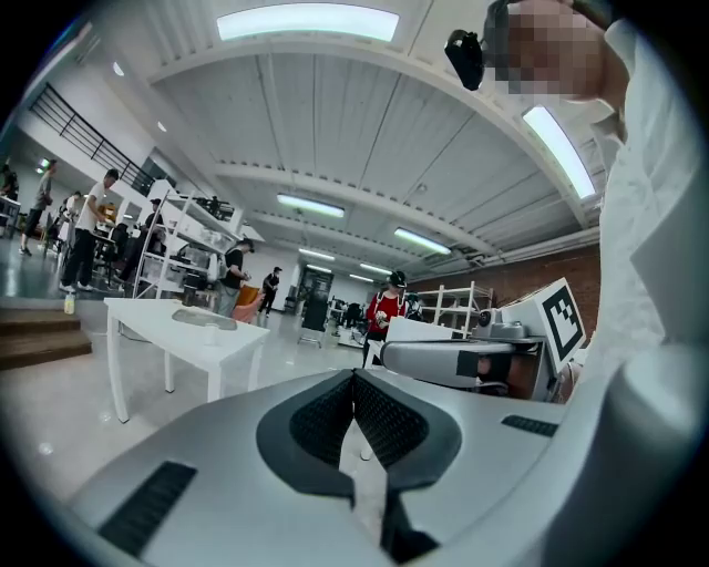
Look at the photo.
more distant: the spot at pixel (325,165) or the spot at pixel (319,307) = spot at pixel (319,307)
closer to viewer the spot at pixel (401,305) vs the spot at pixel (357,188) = spot at pixel (401,305)
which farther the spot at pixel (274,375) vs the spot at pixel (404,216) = spot at pixel (404,216)
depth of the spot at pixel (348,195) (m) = 2.48
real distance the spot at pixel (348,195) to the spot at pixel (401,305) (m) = 1.87
